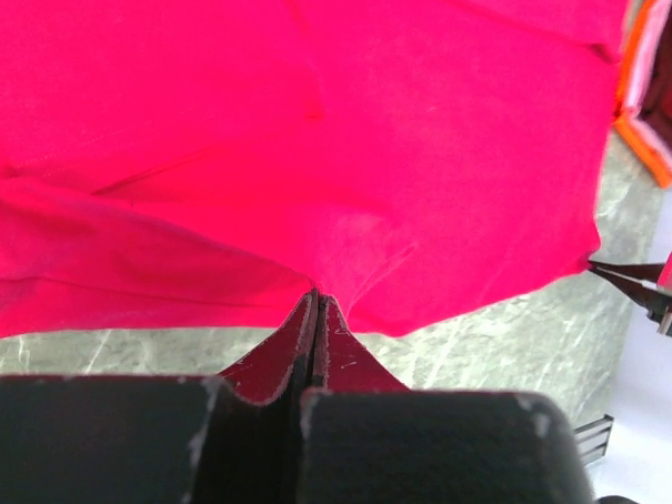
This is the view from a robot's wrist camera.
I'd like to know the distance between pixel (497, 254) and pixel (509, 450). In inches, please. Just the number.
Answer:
16.6
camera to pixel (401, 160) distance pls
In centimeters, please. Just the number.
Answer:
32.5
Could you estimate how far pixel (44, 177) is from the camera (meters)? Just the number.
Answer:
0.196
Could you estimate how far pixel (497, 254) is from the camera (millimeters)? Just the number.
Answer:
425
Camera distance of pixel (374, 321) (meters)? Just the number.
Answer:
0.340
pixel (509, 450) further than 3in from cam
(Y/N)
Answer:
N.
